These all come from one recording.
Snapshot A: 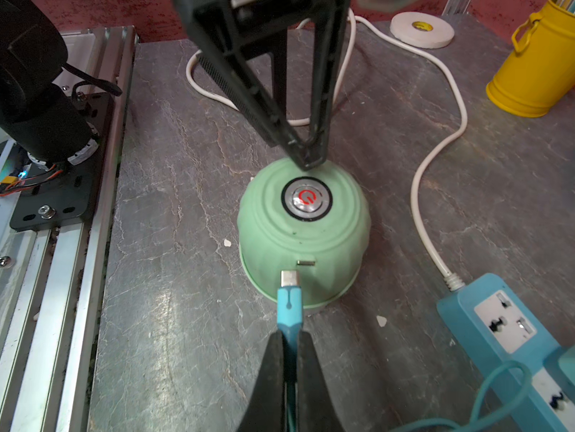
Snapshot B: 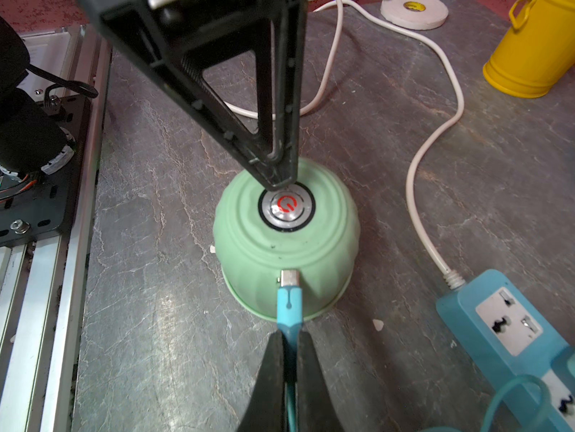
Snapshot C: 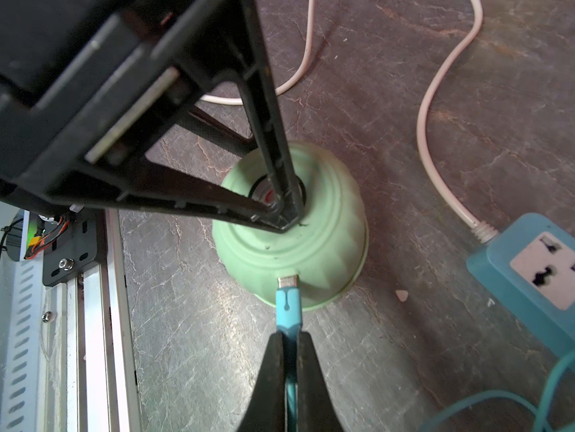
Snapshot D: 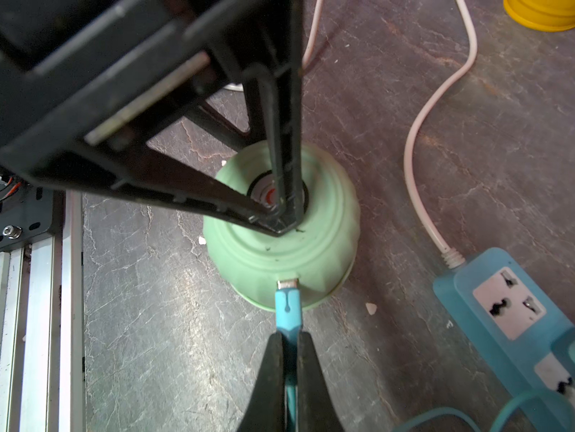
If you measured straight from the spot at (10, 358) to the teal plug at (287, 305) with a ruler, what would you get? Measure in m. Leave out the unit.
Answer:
0.268
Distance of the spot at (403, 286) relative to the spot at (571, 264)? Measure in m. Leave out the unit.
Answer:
0.138
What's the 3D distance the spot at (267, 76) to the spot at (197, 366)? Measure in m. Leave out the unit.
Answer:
0.209
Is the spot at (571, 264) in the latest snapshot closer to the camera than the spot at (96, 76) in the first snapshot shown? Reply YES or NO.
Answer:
YES
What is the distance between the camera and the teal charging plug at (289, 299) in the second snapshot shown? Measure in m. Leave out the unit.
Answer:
0.099
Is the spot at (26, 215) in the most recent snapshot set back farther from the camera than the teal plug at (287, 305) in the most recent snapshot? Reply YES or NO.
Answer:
YES
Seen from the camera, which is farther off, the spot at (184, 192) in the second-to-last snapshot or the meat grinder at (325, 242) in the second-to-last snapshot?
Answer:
meat grinder at (325, 242) in the second-to-last snapshot
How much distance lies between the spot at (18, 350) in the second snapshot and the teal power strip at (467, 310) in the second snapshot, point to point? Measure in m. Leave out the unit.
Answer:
0.346
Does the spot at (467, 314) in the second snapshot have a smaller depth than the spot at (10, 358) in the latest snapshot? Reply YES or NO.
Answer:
YES
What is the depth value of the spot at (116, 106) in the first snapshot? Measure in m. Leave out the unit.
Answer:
0.347
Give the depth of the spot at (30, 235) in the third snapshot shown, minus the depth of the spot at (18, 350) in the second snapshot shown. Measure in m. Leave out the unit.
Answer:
0.104
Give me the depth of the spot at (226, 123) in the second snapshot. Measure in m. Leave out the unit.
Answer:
0.093
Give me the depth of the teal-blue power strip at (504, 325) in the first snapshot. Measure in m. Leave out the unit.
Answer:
0.183
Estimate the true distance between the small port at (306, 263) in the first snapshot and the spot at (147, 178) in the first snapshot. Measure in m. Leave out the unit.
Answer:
0.246
